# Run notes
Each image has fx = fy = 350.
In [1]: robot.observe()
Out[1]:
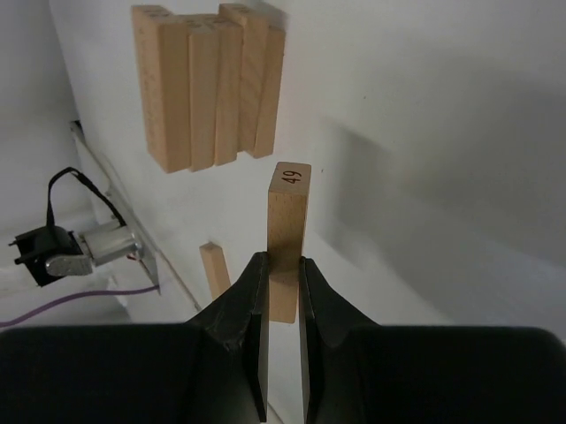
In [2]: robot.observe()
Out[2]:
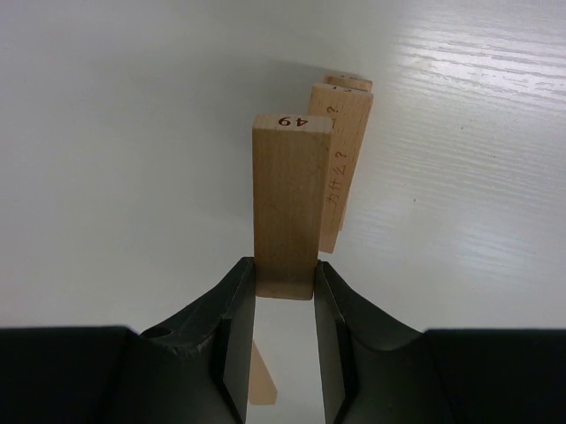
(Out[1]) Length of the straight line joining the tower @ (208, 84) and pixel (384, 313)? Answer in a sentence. The direct distance between the tower @ (208, 84) and pixel (384, 313) works out to 15.5 cm.
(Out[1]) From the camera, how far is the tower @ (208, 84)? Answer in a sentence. The tower @ (208, 84) appears at a camera distance of 16.8 cm.
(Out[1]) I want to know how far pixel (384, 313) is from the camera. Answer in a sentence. The camera sees pixel (384, 313) at a depth of 19.9 cm.
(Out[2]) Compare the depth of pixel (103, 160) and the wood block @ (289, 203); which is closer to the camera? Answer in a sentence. Weighing pixel (103, 160) against the wood block @ (289, 203) for camera distance, the nearer is the wood block @ (289, 203).
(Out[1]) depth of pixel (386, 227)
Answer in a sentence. The distance from the camera to pixel (386, 227) is 17.6 cm.
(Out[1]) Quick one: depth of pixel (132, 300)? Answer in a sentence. The distance from the camera to pixel (132, 300) comes out to 91.9 cm.
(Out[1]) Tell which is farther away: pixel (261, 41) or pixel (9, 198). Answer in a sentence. Between pixel (9, 198) and pixel (261, 41), the one that lies farther from the camera is pixel (9, 198).
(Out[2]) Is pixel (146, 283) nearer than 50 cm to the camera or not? Yes
